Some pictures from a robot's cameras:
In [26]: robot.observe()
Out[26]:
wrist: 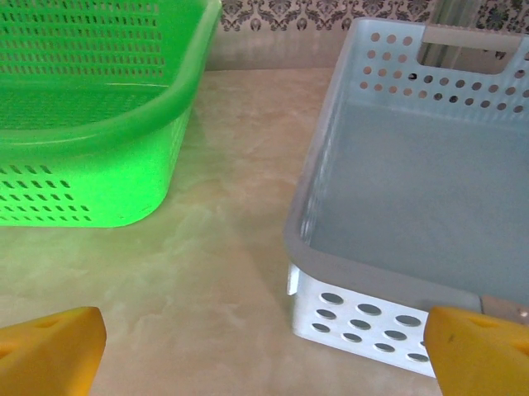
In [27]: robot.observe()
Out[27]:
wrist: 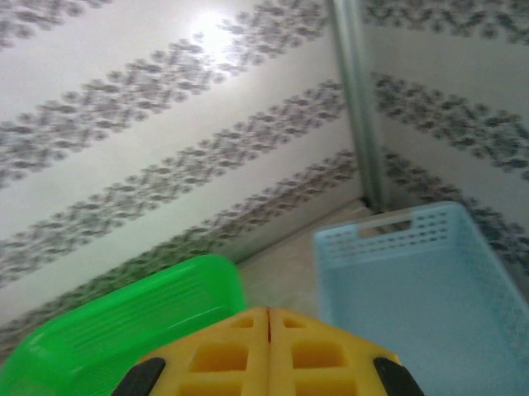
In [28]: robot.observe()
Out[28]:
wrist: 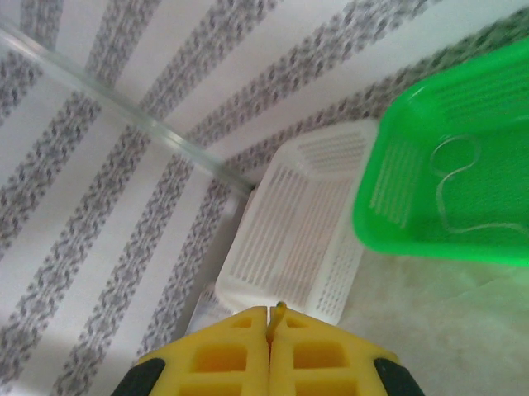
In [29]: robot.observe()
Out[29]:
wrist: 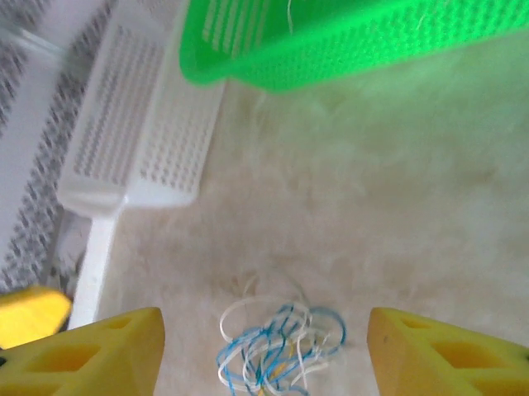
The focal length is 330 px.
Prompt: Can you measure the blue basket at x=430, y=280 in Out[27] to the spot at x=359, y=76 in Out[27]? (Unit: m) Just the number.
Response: 0.314

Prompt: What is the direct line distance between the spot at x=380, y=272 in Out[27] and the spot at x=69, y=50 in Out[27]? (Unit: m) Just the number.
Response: 0.506

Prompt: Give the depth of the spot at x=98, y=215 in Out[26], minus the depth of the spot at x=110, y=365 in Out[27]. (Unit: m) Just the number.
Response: -0.323

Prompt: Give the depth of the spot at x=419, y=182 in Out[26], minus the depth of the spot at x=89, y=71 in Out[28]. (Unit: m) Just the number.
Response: -0.496

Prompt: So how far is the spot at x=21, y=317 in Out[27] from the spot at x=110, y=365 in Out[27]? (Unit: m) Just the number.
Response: 0.171

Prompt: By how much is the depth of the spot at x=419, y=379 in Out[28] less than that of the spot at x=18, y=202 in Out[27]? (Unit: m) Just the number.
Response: 0.074

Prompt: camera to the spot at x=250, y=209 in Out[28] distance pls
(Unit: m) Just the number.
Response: 0.654

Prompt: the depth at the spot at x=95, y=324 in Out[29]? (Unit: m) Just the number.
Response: 0.078

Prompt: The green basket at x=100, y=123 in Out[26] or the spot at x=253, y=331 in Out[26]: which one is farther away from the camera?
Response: spot at x=253, y=331 in Out[26]

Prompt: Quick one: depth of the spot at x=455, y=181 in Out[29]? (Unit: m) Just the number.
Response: 0.214

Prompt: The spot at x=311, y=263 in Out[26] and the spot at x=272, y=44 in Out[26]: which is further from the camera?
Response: spot at x=272, y=44 in Out[26]

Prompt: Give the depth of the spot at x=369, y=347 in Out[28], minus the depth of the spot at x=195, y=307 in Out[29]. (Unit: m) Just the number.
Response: -0.295

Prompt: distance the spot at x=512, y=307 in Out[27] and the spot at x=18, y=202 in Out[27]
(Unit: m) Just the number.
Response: 0.622

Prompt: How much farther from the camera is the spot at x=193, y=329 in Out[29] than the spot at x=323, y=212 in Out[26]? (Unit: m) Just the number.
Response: 0.123

